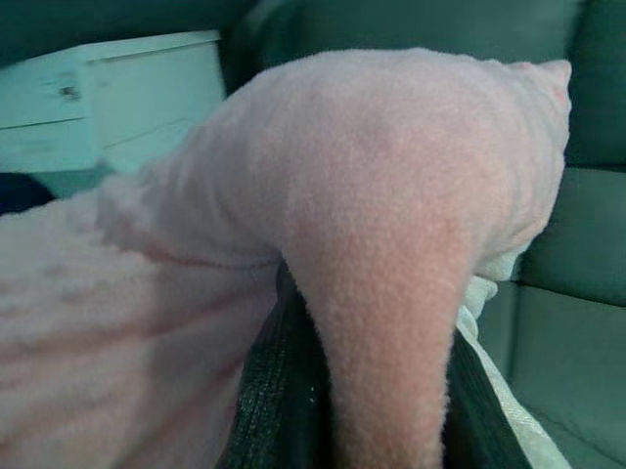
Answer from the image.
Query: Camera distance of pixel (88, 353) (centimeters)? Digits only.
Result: 10
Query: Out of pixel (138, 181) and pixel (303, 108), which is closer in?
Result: pixel (303, 108)
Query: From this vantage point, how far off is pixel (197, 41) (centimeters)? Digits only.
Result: 85
